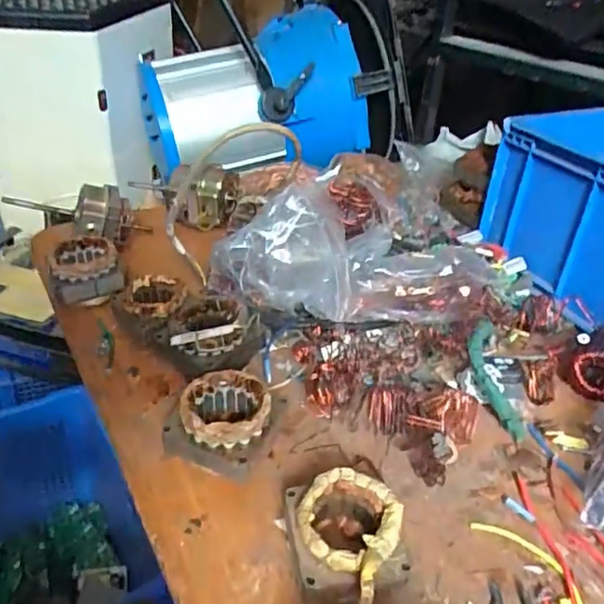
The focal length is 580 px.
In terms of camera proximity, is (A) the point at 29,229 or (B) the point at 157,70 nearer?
(B) the point at 157,70

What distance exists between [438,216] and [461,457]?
410mm

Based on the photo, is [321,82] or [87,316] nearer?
[87,316]

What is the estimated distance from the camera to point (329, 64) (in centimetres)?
105.0

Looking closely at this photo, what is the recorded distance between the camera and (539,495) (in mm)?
475

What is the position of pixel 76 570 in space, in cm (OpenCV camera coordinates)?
(-40.3, 47.9, 104.7)

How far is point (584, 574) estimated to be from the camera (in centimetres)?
42.2

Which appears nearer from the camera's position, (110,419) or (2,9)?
(110,419)

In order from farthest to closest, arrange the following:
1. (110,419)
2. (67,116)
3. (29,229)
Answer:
(29,229), (67,116), (110,419)

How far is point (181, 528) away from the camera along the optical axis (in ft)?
1.434

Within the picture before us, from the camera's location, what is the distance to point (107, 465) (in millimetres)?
1073

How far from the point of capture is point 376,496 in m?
0.408

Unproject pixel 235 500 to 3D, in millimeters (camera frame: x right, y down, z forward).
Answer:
(-52, 155, 459)

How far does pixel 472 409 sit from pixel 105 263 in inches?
16.15

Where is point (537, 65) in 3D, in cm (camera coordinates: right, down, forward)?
(44.3, -44.5, 107.6)

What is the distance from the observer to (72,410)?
103.3 cm

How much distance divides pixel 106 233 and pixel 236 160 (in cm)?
54.7

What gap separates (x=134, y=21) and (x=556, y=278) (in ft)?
3.131

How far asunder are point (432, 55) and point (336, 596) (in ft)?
3.627

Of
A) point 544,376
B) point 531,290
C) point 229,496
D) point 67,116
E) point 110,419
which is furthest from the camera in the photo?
point 67,116

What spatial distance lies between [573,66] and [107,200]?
864 millimetres

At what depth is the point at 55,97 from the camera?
46.82 inches

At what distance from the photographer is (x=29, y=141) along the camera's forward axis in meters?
1.225
